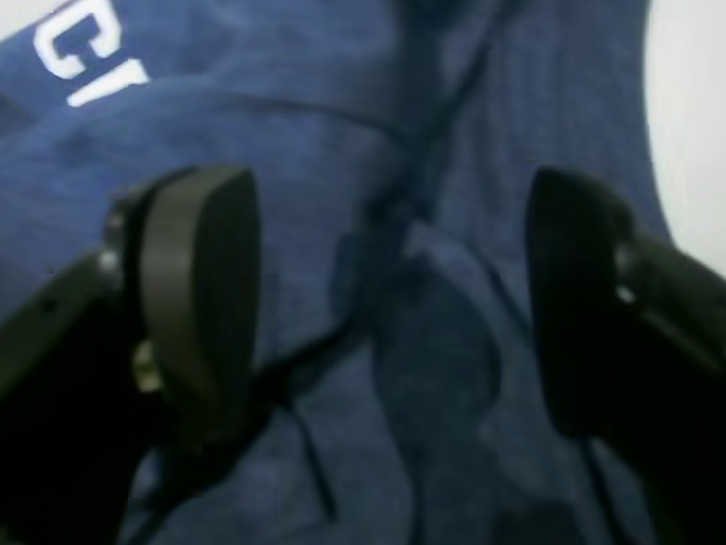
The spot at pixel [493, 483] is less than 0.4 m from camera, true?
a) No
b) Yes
b) Yes
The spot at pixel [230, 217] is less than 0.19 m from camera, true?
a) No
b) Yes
b) Yes
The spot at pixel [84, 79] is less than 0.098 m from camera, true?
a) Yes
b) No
b) No
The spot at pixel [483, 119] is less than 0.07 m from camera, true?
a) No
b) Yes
a) No
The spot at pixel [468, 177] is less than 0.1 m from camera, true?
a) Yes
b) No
b) No
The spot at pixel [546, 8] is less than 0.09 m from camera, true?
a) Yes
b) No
b) No
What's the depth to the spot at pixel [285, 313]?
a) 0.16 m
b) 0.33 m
a) 0.16 m
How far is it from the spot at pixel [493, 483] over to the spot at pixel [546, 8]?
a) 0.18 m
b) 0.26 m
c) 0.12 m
c) 0.12 m
